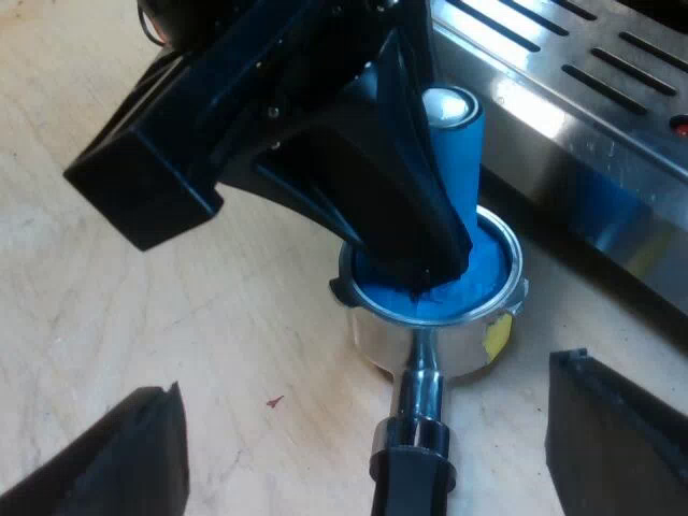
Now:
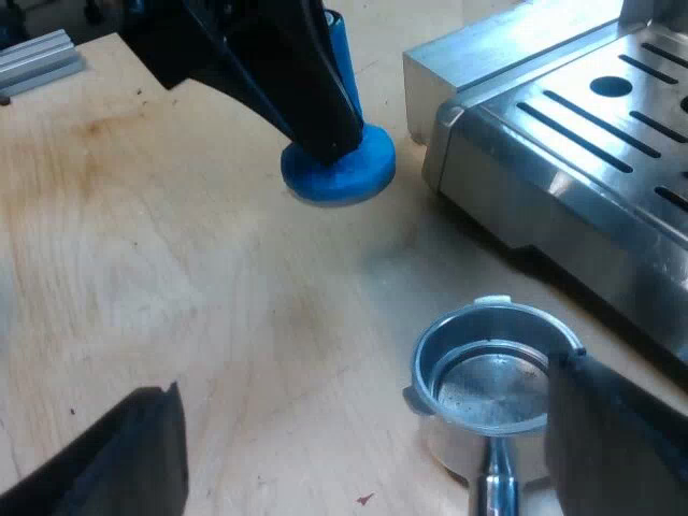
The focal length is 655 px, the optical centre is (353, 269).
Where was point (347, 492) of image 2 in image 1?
[256, 397]
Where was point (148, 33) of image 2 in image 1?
out of view
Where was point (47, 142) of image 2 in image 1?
out of view
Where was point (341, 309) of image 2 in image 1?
[246, 214]
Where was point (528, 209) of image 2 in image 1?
hidden
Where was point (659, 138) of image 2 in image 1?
[566, 15]
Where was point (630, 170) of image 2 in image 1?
[538, 50]
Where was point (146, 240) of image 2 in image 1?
[26, 149]
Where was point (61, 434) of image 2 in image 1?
out of view
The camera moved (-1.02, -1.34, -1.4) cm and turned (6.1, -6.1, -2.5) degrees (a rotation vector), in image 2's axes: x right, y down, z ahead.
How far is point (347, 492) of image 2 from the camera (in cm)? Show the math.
Same point in image 1: (256, 397)
Lens distortion: small
With the camera's turn undone = (256, 397) rotated by (-6.1, 6.1, 2.5) degrees = (318, 467)
Shift in x = 318 - 347 = -29 px
Pixels from centre = 318 - 353 = -35 px
Depth = (focal length * move right - pixels from centre * move ahead) / shift = (655 * (-1.02) - (-35) * (-1.4)) / (-29) = (-668.1 - 49) / (-29) = -717.1 / (-29) = 24.7 cm
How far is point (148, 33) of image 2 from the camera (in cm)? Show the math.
Same point in image 1: out of view, so can't triangulate
Depth by eye ~ 17.4 cm
